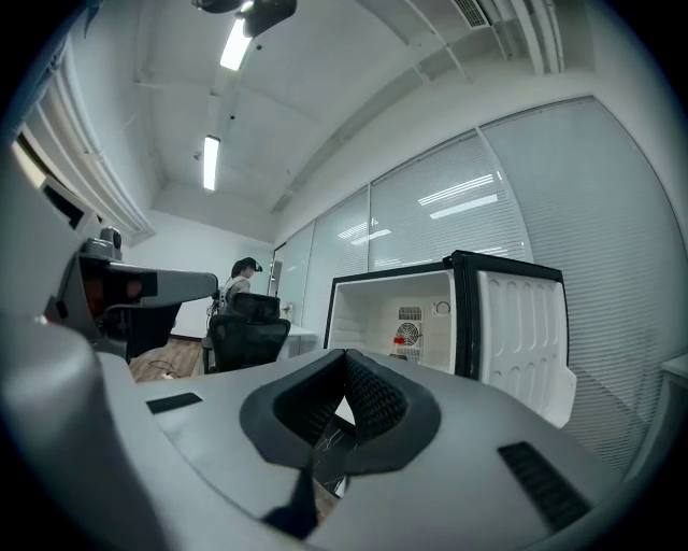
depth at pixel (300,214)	2.84 m
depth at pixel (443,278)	0.36 m
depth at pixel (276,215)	3.98 m
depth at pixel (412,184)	1.19 m
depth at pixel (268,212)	3.82 m
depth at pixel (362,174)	1.69 m
